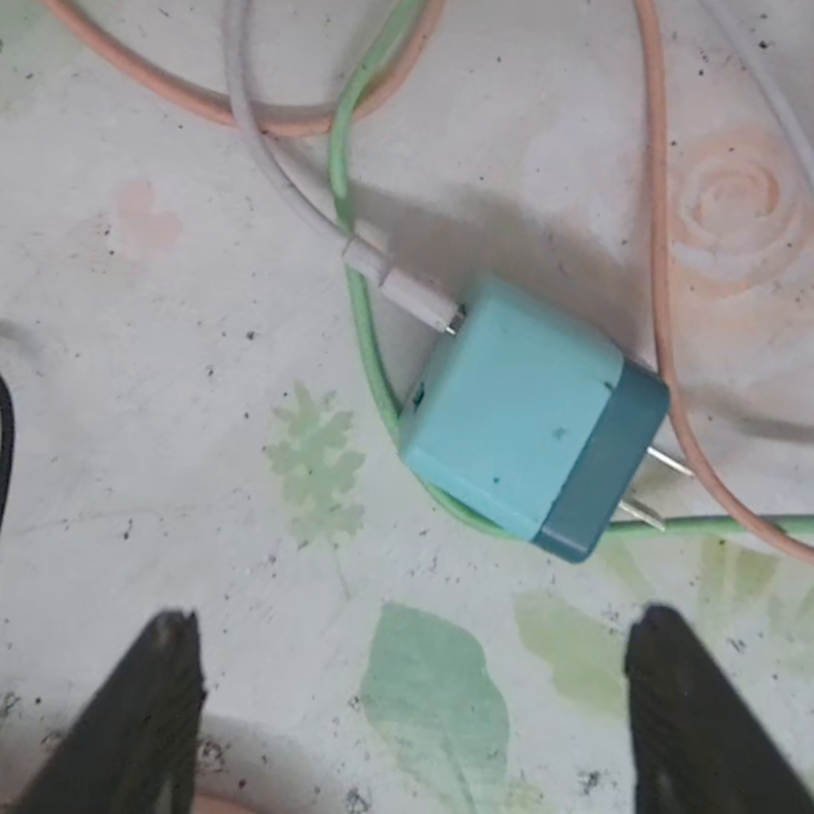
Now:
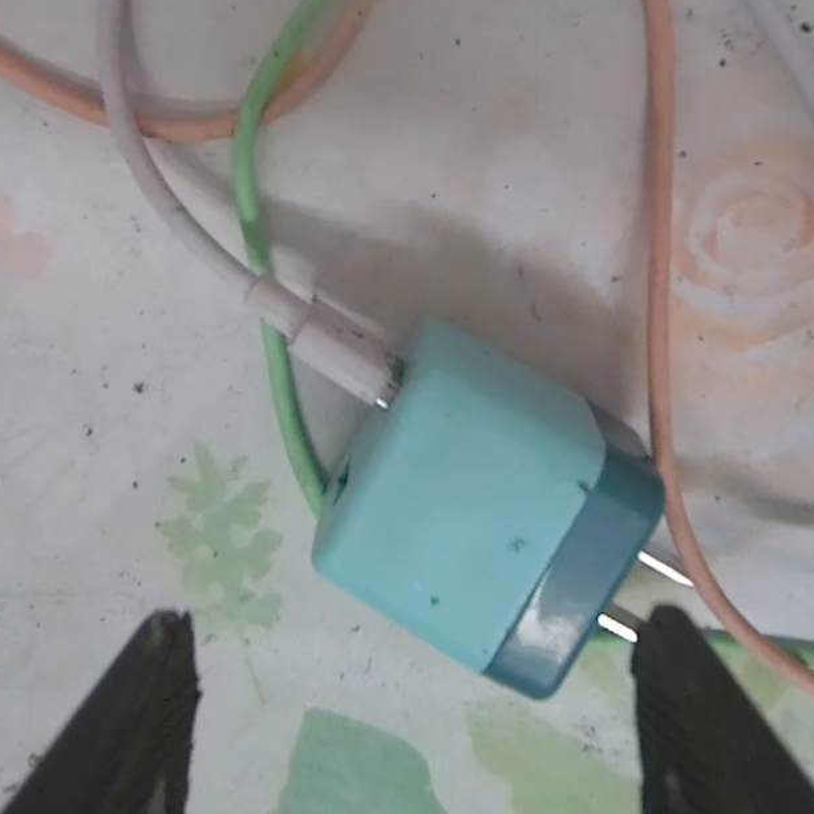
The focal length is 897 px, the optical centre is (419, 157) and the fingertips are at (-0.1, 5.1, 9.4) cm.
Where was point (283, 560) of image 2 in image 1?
[365, 474]
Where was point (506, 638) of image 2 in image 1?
[549, 513]
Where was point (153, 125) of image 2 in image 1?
[266, 125]
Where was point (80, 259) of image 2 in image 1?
[206, 232]
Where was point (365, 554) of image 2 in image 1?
[440, 443]
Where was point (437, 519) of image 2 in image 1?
[494, 417]
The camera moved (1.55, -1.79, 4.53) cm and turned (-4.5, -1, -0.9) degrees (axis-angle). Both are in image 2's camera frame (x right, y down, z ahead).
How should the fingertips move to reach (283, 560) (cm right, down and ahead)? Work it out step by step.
Same point in image 1: (365, 474)
Lens distortion: small
With the camera's turn undone = (365, 474) rotated by (4.5, 1, 0.9) degrees = (378, 396)
Parallax in y = 396 - 560 = -164 px
Pixels from centre = 396 - 157 = 239 px
Depth = (focal length * move down - pixels from centre * move ahead) / parallax = (897 * (-1.79) - 239 * 4.53) / (-164) = (-1605.63 - 1082.67) / (-164) = -2688.3 / (-164) = 16.4 cm
Right of the camera: about -2.5 cm
Down from the camera: about 6.9 cm
Offset = (right, down, depth) - fingertips = (-2.5, 6.9, 16.4) - (-0.1, 5.1, 9.4) = (-2.4, 1.8, 7.0) cm
Between the fingers? no
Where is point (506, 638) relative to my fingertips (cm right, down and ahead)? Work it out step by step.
Same point in image 1: (549, 513)
Lens distortion: small
With the camera's turn undone = (549, 513) rotated by (4.5, 1, 0.9) degrees = (556, 437)
Parallax in y = 437 - 638 = -201 px
Pixels from centre = 437 - 157 = 280 px
Depth = (focal length * move down - pixels from centre * move ahead) / parallax = (897 * (-1.79) - 280 * 4.53) / (-201) = (-1605.63 - 1268.4) / (-201) = -2874.03 / (-201) = 14.3 cm
Right of the camera: about 1.4 cm
Down from the camera: about 7.2 cm
Offset = (right, down, depth) - fingertips = (1.4, 7.2, 14.3) - (-0.1, 5.1, 9.4) = (1.5, 2.1, 4.9) cm
Between the fingers? no
